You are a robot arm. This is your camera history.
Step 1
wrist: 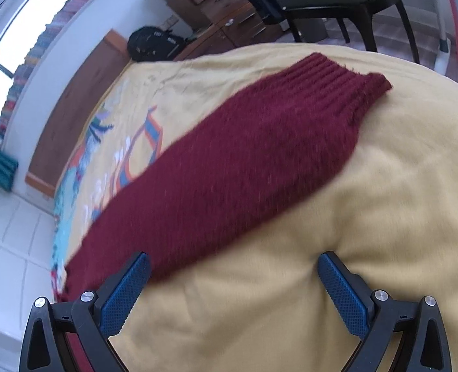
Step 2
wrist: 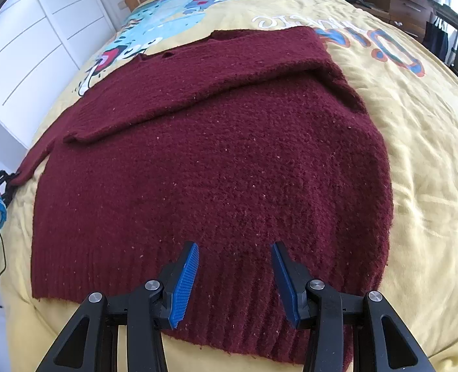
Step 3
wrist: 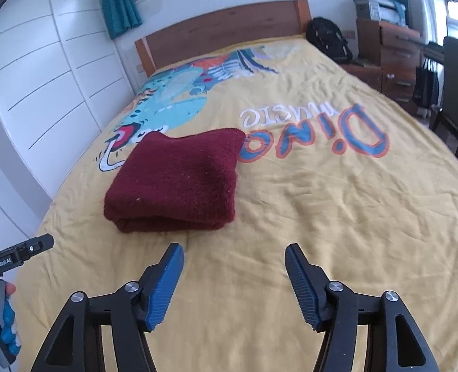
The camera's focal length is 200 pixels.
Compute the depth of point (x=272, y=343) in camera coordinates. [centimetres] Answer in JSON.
{"value_cm": 16.6}
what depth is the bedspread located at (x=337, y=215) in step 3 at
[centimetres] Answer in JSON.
{"value_cm": 25.2}
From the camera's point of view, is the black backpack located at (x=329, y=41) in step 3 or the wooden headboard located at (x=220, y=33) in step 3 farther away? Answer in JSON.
{"value": "wooden headboard"}
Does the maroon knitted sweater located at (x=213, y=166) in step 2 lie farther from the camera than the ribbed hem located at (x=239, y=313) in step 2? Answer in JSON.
{"value": true}
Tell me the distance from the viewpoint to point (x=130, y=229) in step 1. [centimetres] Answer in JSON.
{"value_cm": 19.0}
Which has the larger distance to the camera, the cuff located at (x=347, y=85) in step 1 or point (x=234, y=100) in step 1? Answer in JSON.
{"value": "point (x=234, y=100) in step 1"}
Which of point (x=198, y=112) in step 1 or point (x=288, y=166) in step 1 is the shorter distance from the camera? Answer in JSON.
{"value": "point (x=288, y=166) in step 1"}
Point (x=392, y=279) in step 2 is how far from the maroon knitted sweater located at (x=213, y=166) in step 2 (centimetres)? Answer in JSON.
{"value_cm": 17.6}
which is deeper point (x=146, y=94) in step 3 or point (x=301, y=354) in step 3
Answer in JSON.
{"value": "point (x=146, y=94) in step 3"}
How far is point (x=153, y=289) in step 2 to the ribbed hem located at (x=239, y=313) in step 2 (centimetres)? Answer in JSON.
{"value_cm": 7.2}
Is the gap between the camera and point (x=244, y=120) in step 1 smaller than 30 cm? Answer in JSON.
{"value": true}
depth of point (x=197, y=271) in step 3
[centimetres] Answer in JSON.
{"value_cm": 25.5}
